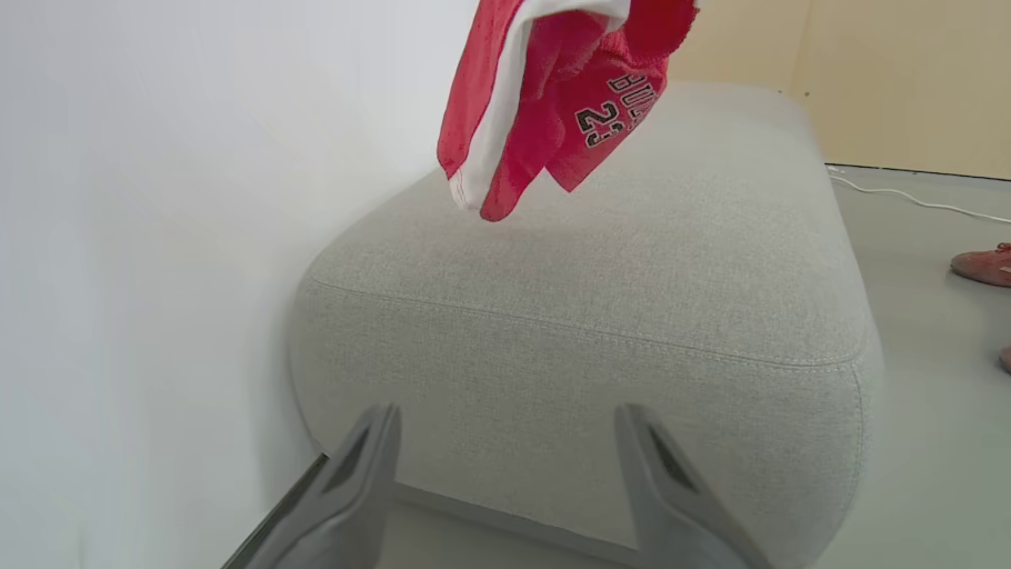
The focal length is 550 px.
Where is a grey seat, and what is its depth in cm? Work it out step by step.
Pixel: (642, 269)
Edges: (296, 293), (879, 339)
Span in the image = √((879 − 296)² + (339 − 293)²) = 585 px
Real span ≈ 52.3 cm
Depth = focal length × real span ÷ span in the image = 550 × 52.3 ÷ 585 = 49.2 cm
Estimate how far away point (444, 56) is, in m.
0.776
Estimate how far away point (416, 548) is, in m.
0.649
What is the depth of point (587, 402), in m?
0.443
